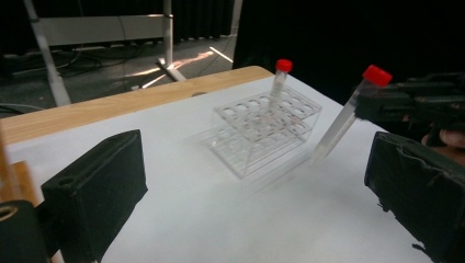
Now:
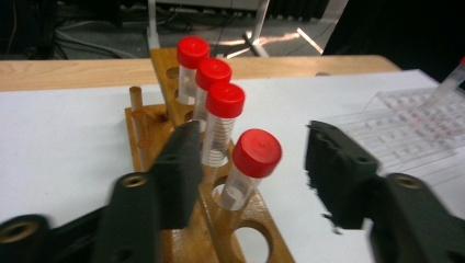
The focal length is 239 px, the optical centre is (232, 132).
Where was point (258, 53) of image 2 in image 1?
[174, 77]
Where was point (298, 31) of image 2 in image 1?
[211, 48]
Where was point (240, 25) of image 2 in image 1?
[153, 53]
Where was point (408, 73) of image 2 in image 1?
[275, 77]
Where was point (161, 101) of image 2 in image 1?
hidden
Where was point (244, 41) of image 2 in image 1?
[158, 68]
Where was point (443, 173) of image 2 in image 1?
[294, 160]
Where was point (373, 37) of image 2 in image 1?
[269, 45]
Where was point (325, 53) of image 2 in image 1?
[233, 66]
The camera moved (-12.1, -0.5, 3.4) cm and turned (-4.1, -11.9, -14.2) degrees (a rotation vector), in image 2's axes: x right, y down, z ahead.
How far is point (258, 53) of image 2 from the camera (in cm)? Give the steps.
Same point in image 1: (174, 77)
Lens distortion: small
With the camera's turn undone = (174, 77) rotated by (4.1, 11.9, 14.2) degrees = (241, 54)
Disparity in x = 241 - 258 = -17 px
Pixels from centre = 241 - 232 = 9 px
Depth = (focal length * move right - pixels from centre * move ahead) / disparity = (239 * (-12.1) - 9 * 3.4) / (-17) = (-2891.9 - 30.6) / (-17) = -2922.5 / (-17) = 171.9 cm
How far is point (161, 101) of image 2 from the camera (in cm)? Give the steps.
Same point in image 1: hidden, so can't triangulate
Estimated depth ~ 30.6 cm
